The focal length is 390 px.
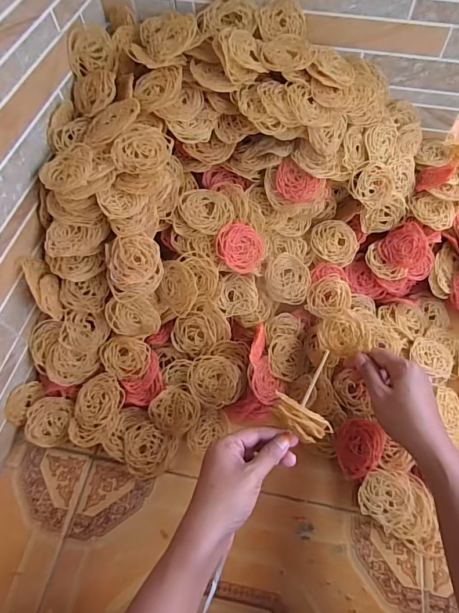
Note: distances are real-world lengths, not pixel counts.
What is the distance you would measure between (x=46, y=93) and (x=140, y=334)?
29.4 cm

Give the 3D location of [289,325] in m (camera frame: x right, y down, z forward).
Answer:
(0.083, 0.024, 0.529)

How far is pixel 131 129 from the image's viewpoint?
42.2 cm

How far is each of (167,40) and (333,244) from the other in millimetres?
320

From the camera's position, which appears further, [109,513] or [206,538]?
[109,513]

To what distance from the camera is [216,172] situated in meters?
0.500

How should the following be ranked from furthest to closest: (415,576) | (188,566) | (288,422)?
(415,576)
(288,422)
(188,566)

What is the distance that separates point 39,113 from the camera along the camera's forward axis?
0.427 m

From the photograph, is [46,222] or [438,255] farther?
[438,255]

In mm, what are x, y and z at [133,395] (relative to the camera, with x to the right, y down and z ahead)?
(-119, 109, 513)

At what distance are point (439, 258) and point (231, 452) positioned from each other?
385 mm

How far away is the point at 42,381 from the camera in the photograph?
0.523m

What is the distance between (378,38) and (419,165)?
18.2cm

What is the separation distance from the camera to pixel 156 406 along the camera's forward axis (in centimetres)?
50.5

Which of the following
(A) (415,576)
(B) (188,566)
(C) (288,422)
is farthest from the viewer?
(A) (415,576)

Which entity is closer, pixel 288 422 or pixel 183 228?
pixel 288 422

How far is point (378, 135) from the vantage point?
489 mm

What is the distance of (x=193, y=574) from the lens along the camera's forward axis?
0.334 m

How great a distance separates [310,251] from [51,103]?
0.361 m

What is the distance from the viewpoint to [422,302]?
0.564m

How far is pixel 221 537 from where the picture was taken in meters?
0.350

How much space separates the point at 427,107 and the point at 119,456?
618 millimetres

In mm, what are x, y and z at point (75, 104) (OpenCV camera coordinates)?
(-187, -247, 468)
